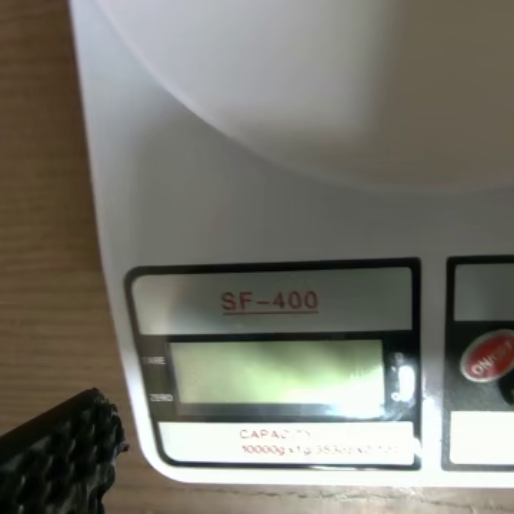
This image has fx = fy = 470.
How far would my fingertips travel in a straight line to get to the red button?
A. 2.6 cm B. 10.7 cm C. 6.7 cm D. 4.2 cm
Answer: D
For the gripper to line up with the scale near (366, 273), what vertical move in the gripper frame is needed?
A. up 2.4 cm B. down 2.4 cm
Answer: A
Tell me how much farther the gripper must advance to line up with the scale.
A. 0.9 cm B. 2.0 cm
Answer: B
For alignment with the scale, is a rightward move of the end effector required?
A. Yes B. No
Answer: A
